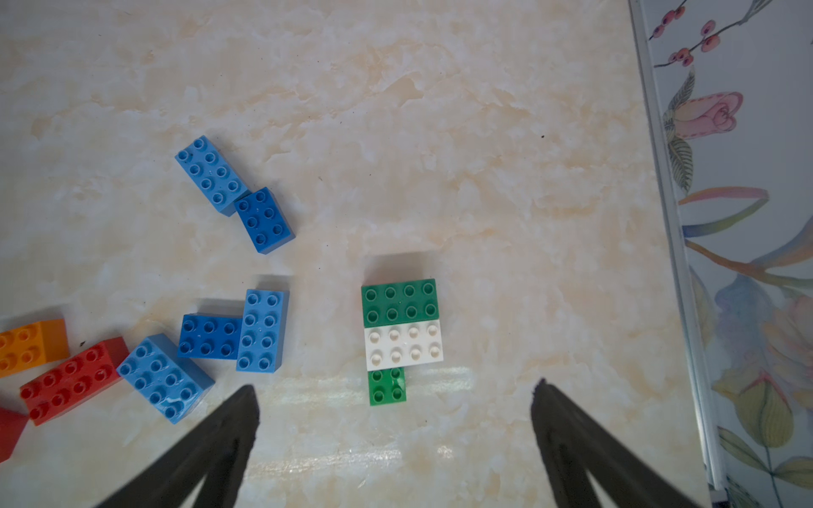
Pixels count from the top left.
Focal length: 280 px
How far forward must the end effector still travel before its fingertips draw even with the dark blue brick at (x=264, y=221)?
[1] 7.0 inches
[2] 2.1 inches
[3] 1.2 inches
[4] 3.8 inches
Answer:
1
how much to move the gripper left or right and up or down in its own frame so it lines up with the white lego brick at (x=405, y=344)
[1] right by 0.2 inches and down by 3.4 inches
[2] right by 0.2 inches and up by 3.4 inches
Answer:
1
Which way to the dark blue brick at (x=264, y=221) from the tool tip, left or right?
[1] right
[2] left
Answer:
2
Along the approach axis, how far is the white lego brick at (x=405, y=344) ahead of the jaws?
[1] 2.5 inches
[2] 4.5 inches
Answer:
2
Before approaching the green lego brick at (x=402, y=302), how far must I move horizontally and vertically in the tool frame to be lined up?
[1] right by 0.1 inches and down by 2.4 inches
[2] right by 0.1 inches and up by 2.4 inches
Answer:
1
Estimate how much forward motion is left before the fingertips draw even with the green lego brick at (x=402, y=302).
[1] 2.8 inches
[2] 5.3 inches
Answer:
2
